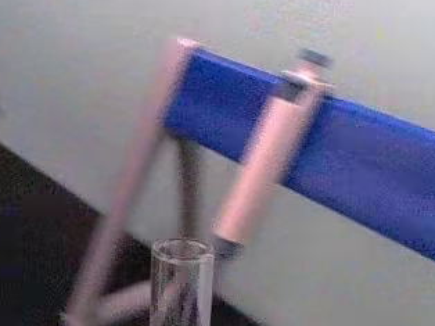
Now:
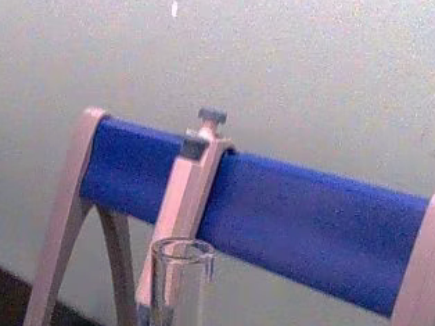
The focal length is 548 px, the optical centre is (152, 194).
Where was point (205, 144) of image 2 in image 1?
[303, 87]
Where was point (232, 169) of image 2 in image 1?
[328, 116]
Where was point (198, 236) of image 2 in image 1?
[286, 179]
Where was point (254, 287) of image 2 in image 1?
[322, 232]
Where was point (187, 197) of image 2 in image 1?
[280, 139]
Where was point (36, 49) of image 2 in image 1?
out of view
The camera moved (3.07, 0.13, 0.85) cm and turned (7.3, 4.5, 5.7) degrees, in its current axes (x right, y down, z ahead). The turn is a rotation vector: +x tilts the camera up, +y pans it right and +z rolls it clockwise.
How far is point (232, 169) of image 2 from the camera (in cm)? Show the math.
In image 1: (328, 116)
Lens distortion: small
With the camera's turn undone = (328, 116) rotated by (-7.3, -4.5, -5.7) degrees = (275, 173)
Parallax in x = 275 - 232 = 43 px
Pixels from centre = 275 - 152 = 123 px
Depth = (focal length * move right - pixels from centre * move ahead) / parallax = (548 * 3.07 - 123 * 0.85) / 43 = (1682.36 - 104.55) / 43 = 1577.81 / 43 = 36.7 cm
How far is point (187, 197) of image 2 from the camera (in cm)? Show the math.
In image 1: (280, 139)
Lens distortion: small
With the camera's turn undone = (280, 139) rotated by (-7.3, -4.5, -5.7) degrees = (232, 199)
Parallax in x = 232 - 187 = 45 px
Pixels from centre = 232 - 152 = 80 px
Depth = (focal length * move right - pixels from centre * move ahead) / parallax = (548 * 3.07 - 80 * 0.85) / 45 = (1682.36 - 68) / 45 = 1614.36 / 45 = 35.9 cm
